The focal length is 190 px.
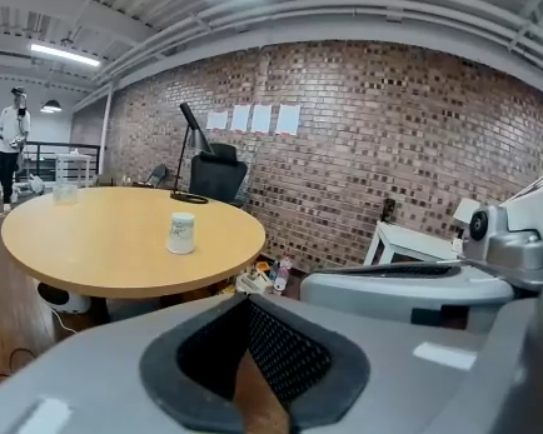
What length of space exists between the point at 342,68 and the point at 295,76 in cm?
46.5

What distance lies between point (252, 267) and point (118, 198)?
4.001 feet

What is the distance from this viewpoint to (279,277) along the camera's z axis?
1531 millimetres

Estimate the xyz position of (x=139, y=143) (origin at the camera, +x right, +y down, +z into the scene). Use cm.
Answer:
(-239.7, -134.5, 279.5)

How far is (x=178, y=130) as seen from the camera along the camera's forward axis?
2.356 meters

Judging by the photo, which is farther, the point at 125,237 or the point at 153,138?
the point at 153,138

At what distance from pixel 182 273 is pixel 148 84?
3949mm

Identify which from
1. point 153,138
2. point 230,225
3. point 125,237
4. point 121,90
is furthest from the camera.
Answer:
point 121,90

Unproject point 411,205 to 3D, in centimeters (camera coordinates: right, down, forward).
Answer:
(119.4, -7.9, 145.6)

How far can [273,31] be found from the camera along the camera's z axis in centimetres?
161.1

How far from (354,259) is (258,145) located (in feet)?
4.830

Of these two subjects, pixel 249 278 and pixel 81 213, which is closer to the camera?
pixel 81 213

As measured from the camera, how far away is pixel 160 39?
1.752 m

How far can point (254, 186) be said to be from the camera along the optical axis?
6.507ft

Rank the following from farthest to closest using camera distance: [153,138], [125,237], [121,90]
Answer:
[121,90], [153,138], [125,237]

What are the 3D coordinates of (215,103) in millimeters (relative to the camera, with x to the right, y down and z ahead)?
(-669, -1424, 2042)

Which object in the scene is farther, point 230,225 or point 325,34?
point 325,34

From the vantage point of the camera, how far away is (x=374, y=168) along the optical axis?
1525 millimetres

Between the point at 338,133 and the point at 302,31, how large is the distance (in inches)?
49.07

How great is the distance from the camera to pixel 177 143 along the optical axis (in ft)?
7.854

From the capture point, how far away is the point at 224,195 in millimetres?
1621

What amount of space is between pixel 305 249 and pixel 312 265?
176mm

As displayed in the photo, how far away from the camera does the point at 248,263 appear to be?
49.7 cm
